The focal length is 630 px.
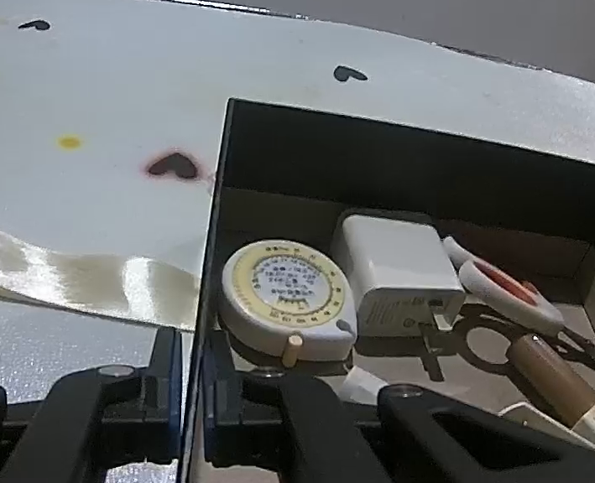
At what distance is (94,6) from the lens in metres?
0.495

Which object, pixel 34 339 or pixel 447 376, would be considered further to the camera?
pixel 447 376

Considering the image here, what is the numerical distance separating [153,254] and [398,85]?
279 mm

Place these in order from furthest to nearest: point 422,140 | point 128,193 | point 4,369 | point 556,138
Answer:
point 556,138, point 128,193, point 422,140, point 4,369

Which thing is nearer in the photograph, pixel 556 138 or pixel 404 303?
pixel 404 303

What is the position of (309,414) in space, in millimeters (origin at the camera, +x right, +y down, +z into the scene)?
(2, 26, 92)

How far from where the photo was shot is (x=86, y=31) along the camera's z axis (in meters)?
0.451

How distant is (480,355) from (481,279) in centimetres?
3.4

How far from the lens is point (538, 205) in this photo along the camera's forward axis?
0.943 feet

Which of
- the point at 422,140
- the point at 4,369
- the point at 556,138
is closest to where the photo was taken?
the point at 4,369

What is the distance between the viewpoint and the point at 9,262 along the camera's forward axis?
0.786ft

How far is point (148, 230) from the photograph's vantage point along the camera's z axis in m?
0.282

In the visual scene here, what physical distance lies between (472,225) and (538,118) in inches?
9.51

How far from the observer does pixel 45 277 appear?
0.242 meters

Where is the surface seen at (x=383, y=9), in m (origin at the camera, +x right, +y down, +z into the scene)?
(0.168, -0.419, 1.087)

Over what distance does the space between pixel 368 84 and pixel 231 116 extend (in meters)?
0.240

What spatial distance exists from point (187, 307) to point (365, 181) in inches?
3.73

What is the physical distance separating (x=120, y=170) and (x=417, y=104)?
0.776ft

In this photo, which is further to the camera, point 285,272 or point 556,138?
point 556,138

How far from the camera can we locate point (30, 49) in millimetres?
409

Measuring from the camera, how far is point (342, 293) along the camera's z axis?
245mm

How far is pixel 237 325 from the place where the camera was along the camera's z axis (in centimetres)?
23.2

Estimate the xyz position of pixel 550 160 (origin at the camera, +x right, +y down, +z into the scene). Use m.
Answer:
(0.118, -0.035, 0.273)
